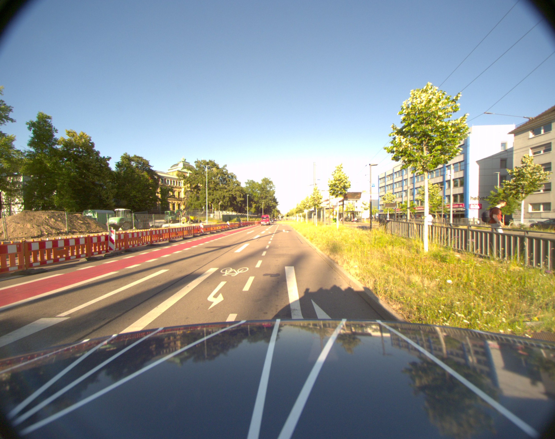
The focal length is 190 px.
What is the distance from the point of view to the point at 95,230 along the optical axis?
62.1 feet

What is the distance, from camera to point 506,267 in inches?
185

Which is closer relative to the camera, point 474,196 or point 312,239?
point 312,239

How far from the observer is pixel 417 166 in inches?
240

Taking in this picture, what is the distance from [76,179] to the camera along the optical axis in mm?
34844

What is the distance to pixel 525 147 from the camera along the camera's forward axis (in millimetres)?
29648

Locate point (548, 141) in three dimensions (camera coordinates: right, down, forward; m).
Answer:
(37.35, -11.08, 26.97)

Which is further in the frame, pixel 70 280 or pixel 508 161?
pixel 508 161

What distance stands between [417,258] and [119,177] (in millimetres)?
53131

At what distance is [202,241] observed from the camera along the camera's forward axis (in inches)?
612

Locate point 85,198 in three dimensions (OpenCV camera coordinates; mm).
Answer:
(-36329, -4383, 36613)

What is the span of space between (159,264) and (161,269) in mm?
1286

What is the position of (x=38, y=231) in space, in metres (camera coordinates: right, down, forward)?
(-18.04, 0.72, 14.65)

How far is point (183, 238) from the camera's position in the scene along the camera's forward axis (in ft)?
56.8

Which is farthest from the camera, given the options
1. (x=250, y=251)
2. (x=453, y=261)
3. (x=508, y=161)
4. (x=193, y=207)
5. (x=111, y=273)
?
(x=193, y=207)

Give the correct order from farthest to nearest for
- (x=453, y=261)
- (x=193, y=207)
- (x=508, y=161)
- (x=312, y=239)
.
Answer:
(x=193, y=207), (x=508, y=161), (x=312, y=239), (x=453, y=261)

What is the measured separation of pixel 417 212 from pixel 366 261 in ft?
196

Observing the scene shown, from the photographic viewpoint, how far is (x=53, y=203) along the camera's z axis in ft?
99.8

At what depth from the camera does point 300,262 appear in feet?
23.6

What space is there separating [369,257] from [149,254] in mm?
10820

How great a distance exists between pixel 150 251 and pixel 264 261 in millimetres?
7911

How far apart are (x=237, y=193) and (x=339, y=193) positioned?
60.2 meters

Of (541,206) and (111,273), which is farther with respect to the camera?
(541,206)
